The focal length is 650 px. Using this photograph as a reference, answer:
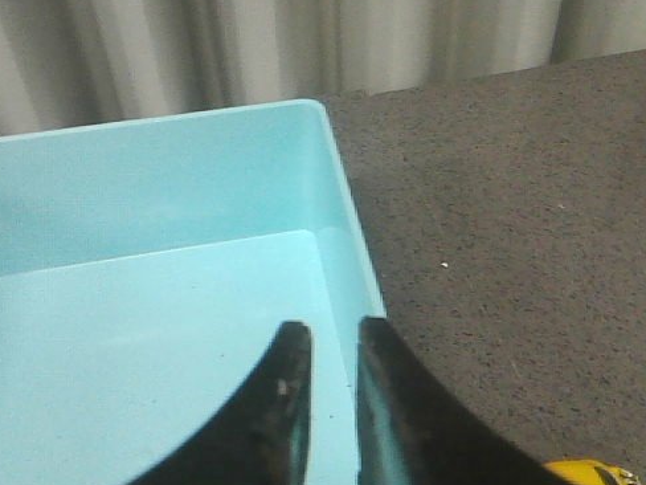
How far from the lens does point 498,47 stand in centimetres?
59.6

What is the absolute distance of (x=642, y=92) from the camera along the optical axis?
553 millimetres

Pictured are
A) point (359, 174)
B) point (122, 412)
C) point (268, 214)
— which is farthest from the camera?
point (359, 174)

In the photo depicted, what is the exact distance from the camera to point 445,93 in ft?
1.850

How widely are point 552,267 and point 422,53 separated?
0.249 m

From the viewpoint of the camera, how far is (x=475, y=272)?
0.414 meters

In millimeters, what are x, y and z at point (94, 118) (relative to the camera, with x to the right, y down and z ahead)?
(-204, -111, 583)

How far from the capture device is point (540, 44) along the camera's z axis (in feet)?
1.923

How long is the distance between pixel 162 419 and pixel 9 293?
14.92 inches

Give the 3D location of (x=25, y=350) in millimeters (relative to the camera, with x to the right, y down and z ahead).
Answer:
(-170, 62, 383)

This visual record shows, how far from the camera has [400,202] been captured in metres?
0.464

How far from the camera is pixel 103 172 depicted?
38.7cm

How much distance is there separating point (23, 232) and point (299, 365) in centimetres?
35.4

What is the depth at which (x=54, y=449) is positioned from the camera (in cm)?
33.8

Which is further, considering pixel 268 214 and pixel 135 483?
pixel 268 214

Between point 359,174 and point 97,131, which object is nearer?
point 97,131

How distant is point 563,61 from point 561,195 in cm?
19.3

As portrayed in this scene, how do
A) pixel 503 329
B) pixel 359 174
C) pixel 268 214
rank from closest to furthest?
pixel 503 329
pixel 268 214
pixel 359 174

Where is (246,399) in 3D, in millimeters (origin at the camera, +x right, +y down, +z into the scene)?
(-10, 21, 89)

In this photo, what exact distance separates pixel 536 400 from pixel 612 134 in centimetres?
26.1

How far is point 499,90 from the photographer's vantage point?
0.562 m

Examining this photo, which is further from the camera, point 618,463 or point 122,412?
point 122,412

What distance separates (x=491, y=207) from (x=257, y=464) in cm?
40.5
